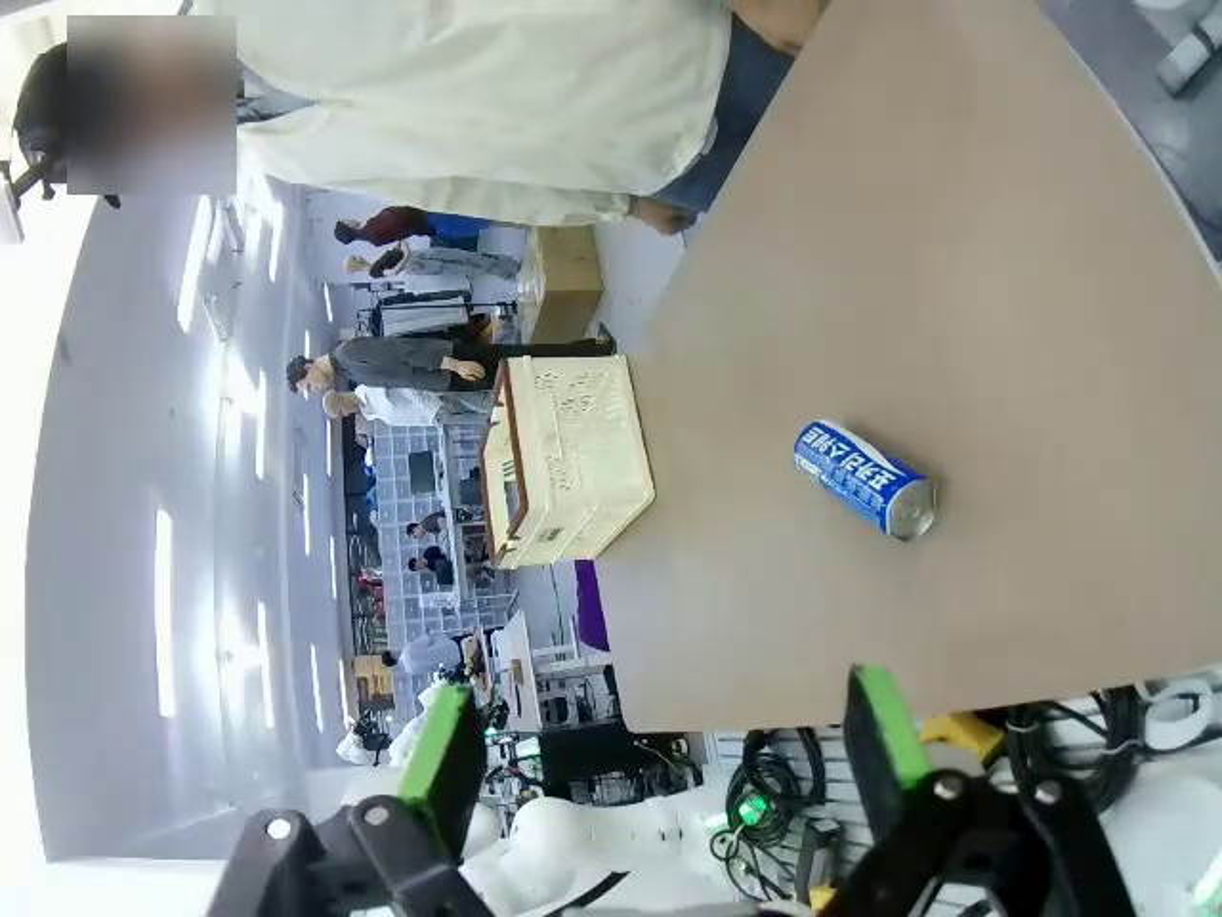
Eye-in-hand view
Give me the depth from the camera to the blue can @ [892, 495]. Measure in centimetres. 40.1 cm
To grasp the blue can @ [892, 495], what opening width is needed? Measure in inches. 1.5 in
